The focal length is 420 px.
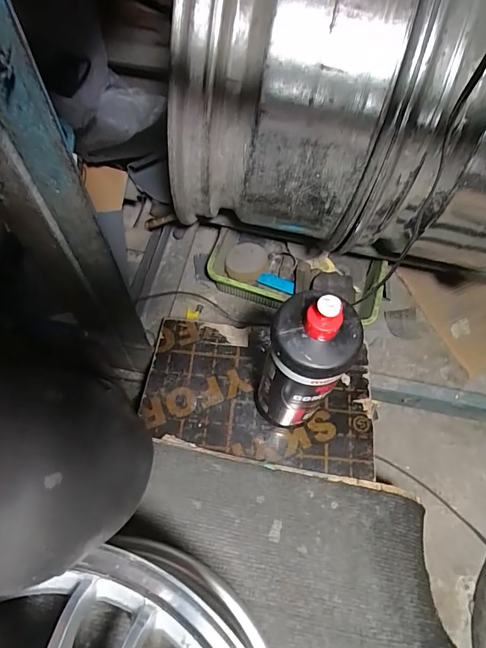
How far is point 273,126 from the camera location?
1.608 ft

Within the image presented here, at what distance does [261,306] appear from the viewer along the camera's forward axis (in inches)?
32.64

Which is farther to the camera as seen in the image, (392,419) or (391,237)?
(392,419)

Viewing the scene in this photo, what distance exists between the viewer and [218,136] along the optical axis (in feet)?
1.556

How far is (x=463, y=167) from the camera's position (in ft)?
1.450

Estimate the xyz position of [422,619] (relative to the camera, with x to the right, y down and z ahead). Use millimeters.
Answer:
(204, 335, 476)

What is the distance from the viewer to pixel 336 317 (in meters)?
0.330

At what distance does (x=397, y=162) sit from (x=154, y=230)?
1.398ft

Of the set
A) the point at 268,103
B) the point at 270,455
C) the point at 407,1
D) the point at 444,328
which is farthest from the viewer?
the point at 444,328

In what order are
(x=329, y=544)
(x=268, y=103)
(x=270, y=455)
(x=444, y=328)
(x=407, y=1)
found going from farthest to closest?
(x=444, y=328)
(x=270, y=455)
(x=329, y=544)
(x=268, y=103)
(x=407, y=1)

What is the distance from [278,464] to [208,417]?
11.0 cm

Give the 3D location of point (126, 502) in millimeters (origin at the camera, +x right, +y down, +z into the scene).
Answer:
(-71, 108, 253)

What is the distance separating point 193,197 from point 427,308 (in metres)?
0.555

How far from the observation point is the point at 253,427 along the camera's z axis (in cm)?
55.6

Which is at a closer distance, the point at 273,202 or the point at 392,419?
the point at 273,202

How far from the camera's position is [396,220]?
545 millimetres

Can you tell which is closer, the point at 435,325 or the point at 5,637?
the point at 5,637

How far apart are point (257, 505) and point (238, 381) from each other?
6.40 inches

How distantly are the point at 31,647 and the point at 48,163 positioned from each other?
496 mm

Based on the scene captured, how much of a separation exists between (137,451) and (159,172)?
0.528 meters

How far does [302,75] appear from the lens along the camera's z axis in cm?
41.9

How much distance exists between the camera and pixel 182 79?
407mm

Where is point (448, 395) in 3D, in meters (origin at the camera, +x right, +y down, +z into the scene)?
(0.322, 0.112, 0.658)
